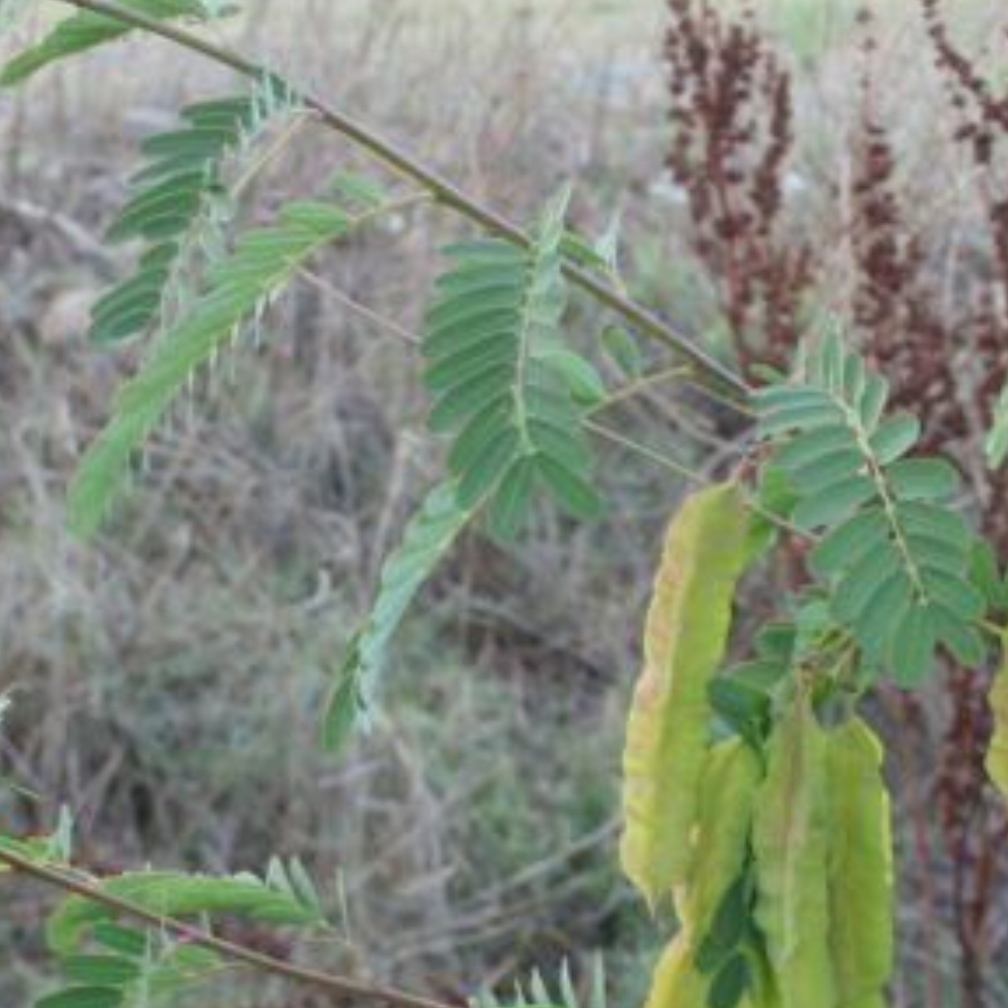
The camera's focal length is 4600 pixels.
(1) i need the depth for the green seed pod at pixel 677,687
Options: 0.927m | 1.785m
Solution: 0.927m
(2) Give me the depth of the hanging pod cluster at pixel 754,845.
Options: 0.938m | 0.289m | 0.161m | 0.521m
Solution: 0.938m
(3) How far is the spot at pixel 736,722 from me, looking through this camera?
Options: 0.936m | 3.667m | 0.473m | 1.852m
Solution: 0.936m
(4) Please compute the straight-line distance between the hanging pod cluster at pixel 754,845 and the spot at pixel 736,722.
Options: 0.013m | 0.025m | 0.007m
Solution: 0.025m
